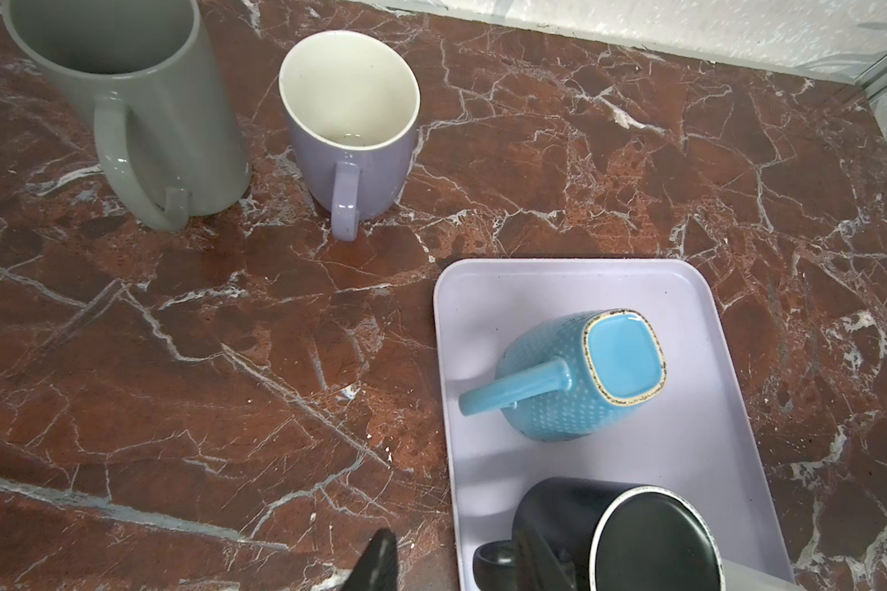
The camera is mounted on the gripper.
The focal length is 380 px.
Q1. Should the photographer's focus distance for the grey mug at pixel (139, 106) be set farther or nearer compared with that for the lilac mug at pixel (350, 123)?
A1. nearer

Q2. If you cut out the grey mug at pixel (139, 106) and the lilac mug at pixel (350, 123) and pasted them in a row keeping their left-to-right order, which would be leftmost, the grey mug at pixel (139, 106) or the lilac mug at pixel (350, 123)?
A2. the grey mug

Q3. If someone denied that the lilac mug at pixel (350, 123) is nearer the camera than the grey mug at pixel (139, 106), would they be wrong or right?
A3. right

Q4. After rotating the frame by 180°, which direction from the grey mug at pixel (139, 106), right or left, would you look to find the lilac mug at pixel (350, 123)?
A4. left

